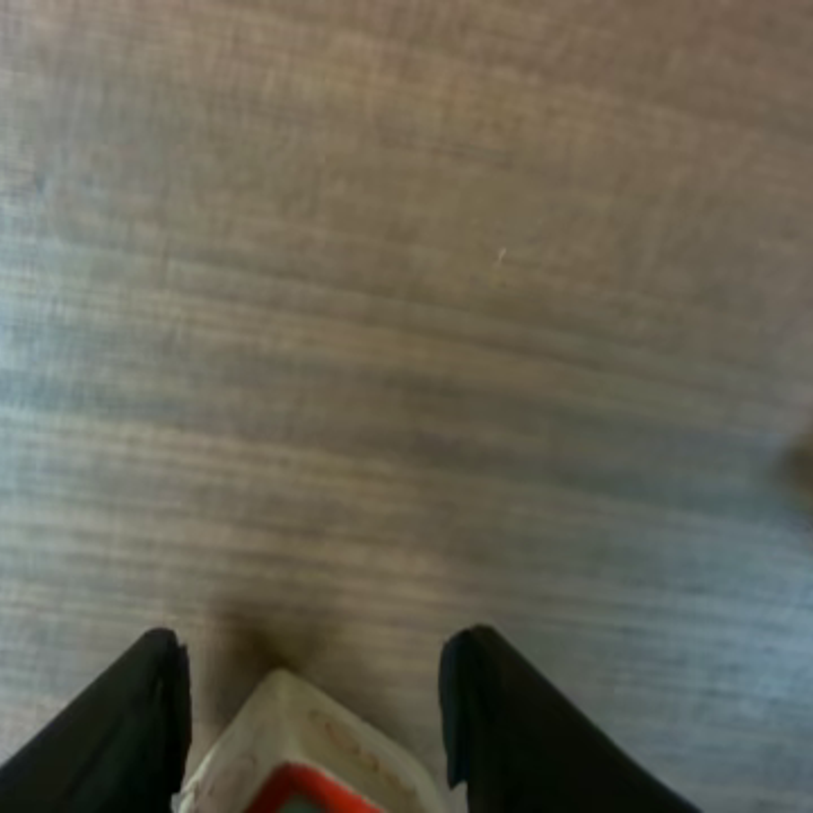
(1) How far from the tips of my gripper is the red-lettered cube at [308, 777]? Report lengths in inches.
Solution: 0.5 inches
